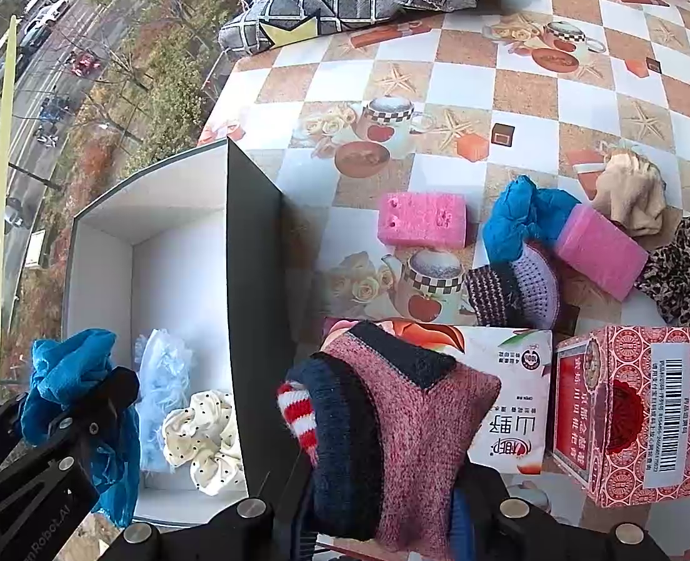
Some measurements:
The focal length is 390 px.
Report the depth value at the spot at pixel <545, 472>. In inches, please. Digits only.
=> 9.4
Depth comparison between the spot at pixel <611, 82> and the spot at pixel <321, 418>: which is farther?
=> spot at pixel <611, 82>
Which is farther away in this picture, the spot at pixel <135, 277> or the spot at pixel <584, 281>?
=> spot at pixel <135, 277>
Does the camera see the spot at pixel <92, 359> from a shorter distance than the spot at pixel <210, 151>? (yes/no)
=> yes
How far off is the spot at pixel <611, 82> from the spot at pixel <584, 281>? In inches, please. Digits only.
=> 9.4
